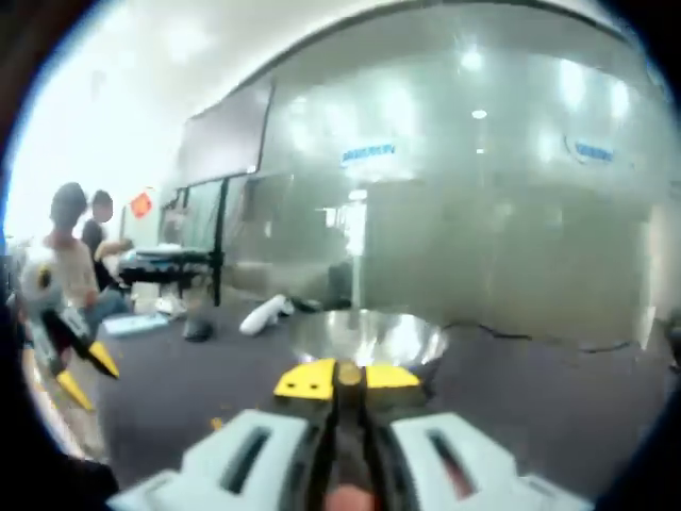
How far off is the spot at pixel (429, 329) from whoever took this picture? Reply in plain English.

The estimated depth of the spot at pixel (429, 329) from the camera is 0.292 m.

Determine whether the spot at pixel (444, 266) is located at a distance greater than 0.4 m from the camera. Answer yes or no.

Yes.

need distance the spot at pixel (444, 266) to the spot at pixel (229, 236)
Reply in plain English.

A straight line from the spot at pixel (444, 266) to the spot at pixel (229, 236) would be 1.142 m long.

Do you think the spot at pixel (388, 393) or the spot at pixel (229, 236) is closer to the camera? Reply in plain English.

In the depth comparison of the spot at pixel (388, 393) and the spot at pixel (229, 236), the closer one is the spot at pixel (388, 393).

is the spot at pixel (199, 168) closer than 0.5 m to the camera
Answer yes or no.

No.

How far into the scene is the spot at pixel (537, 291), counting from the camera? Reply in plain English.

The range from the camera to the spot at pixel (537, 291) is 0.437 m.

